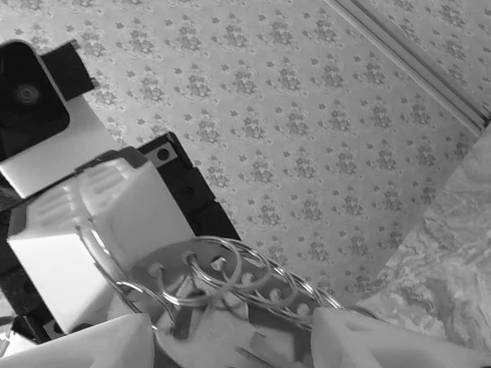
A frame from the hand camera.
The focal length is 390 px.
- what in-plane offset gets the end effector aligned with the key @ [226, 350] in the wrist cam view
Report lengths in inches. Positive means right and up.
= (+0.0, -0.2)
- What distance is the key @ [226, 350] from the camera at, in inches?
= 3.7
